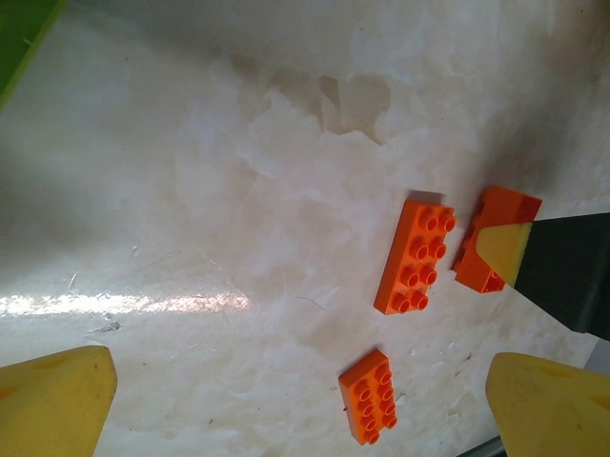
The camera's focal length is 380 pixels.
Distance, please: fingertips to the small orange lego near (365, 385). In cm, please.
13.9
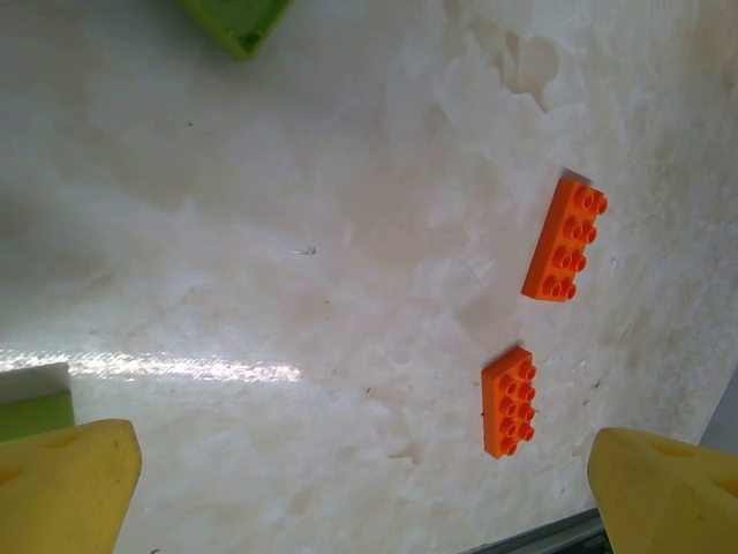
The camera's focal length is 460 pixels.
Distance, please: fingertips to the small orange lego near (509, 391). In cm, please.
17.6
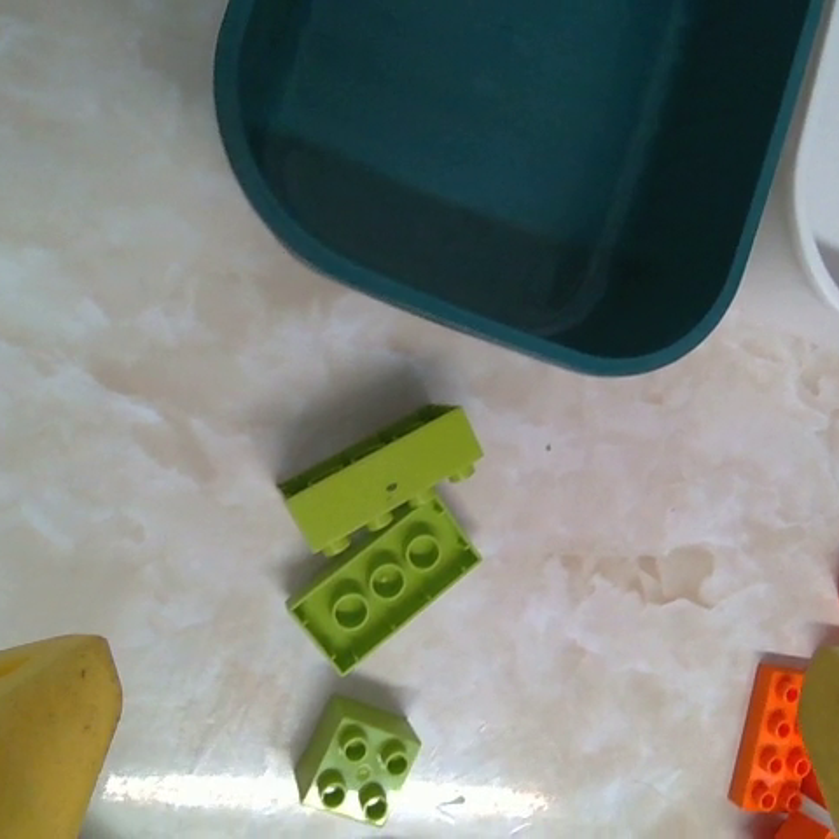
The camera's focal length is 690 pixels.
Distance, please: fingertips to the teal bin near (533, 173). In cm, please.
21.2
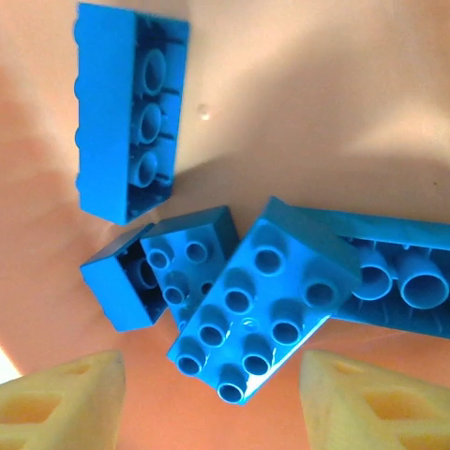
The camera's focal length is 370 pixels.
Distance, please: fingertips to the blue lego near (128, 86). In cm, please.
7.9
